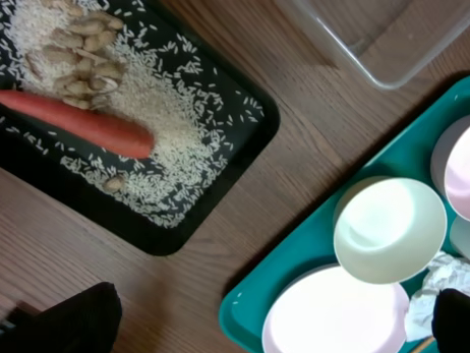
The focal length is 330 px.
What's the offset between my fingertips and the wooden stick, per axis of my own frame, in centimeters? Format: JSON Positive means right and down and forward.
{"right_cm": 19.6, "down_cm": 32.8, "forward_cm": 23.7}
In the direction the fingers point, how far is the white napkin near column 454, row 274 ahead of the jaws, in centimeters? Format: JSON
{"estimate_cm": 22.5}
How far left/right must the TCP travel to sit in line with the white napkin near column 454, row 274, in centimeters? Format: JSON Use signs: + is right.
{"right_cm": 20.3}
